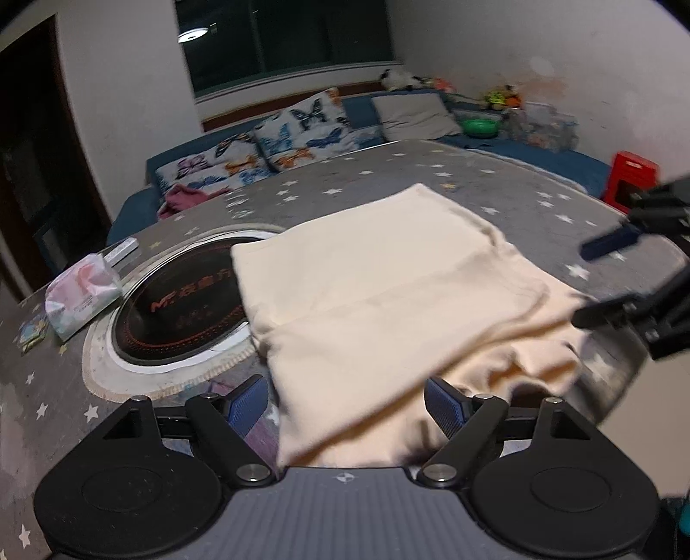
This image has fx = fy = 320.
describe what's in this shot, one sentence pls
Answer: A partly folded cream garment lies on a table with a grey star-pattern cover, next to a round black cooktop, with robot gripper parts in front and a blue sofa with cushions behind.
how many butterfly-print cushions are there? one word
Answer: Two
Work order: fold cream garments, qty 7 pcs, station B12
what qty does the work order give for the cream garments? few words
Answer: 7 pcs
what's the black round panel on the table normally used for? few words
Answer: Cooking or heating food
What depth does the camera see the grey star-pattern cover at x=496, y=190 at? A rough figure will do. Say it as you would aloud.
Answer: Seventeen inches.
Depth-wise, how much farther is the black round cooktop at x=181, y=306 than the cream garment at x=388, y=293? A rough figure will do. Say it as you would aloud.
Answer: Three inches.
